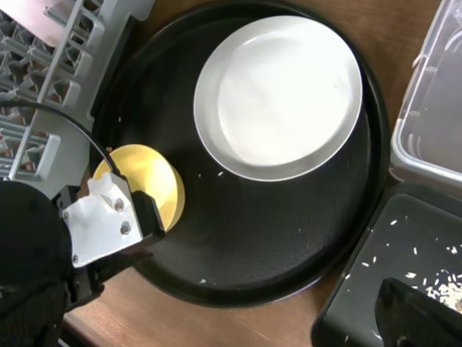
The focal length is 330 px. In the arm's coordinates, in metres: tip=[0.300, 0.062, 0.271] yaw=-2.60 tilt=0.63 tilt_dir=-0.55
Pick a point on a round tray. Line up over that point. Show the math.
Round tray: pixel (262, 234)
Spot straight below the gripper: (301, 236)
Offset right in the picture ≈ -0.043 m
Offset up in the picture ≈ 0.001 m
Picture right, in the arm's axes = (cos(yaw), sin(yaw)) = (cos(-2.60), sin(-2.60)) = (-0.857, -0.516)
Picture up, in the arm's axes = (-sin(yaw), cos(yaw)) = (0.516, -0.857)
Move = offset right · picture right + offset up · picture up = -0.043 · (-0.857, -0.516) + 0.001 · (0.516, -0.857) = (0.037, 0.021) m
New position = tip + move = (0.300, 0.062) + (0.037, 0.021) = (0.337, 0.083) m
Length of the move = √(0.037² + 0.021²) = 0.043 m
Lined up before the move (within 0.02 m)? 0.043 ≥ 0.02, so no
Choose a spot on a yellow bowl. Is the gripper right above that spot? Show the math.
Yellow bowl: pixel (152, 176)
Spot straight below the gripper: (301, 236)
Offset right in the picture ≈ -0.163 m
Offset up in the picture ≈ 0.067 m
Picture right, in the arm's axes = (cos(yaw), sin(yaw)) = (cos(-2.60), sin(-2.60)) = (-0.857, -0.516)
Picture up, in the arm's axes = (-sin(yaw), cos(yaw)) = (0.516, -0.857)
Move = offset right · picture right + offset up · picture up = -0.163 · (-0.857, -0.516) + 0.067 · (0.516, -0.857) = (0.174, 0.027) m
New position = tip + move = (0.300, 0.062) + (0.174, 0.027) = (0.474, 0.089) m
Length of the move = √(0.174² + 0.027²) = 0.176 m
Lined up (within 0.02 m)? 0.176 ≥ 0.02, so no
